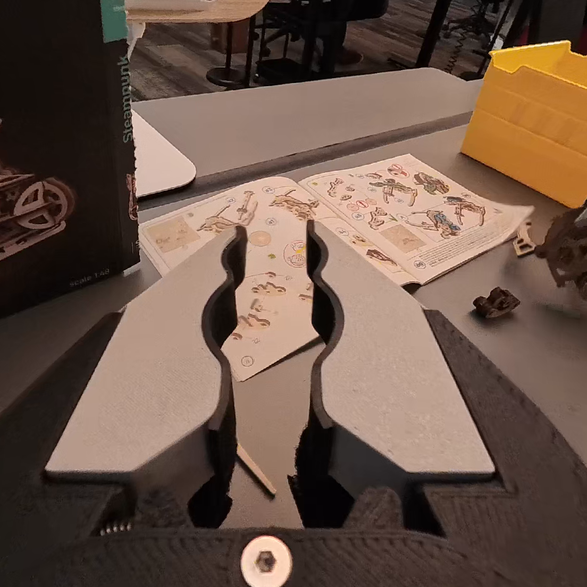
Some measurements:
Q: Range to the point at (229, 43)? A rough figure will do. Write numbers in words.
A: two hundred forty-nine centimetres
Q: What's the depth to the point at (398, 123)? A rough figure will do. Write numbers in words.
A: fifty-one centimetres
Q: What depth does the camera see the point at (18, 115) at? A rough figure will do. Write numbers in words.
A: sixteen centimetres
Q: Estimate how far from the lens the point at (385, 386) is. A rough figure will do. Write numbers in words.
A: eight centimetres
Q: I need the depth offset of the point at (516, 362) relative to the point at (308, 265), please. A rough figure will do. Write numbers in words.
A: thirteen centimetres
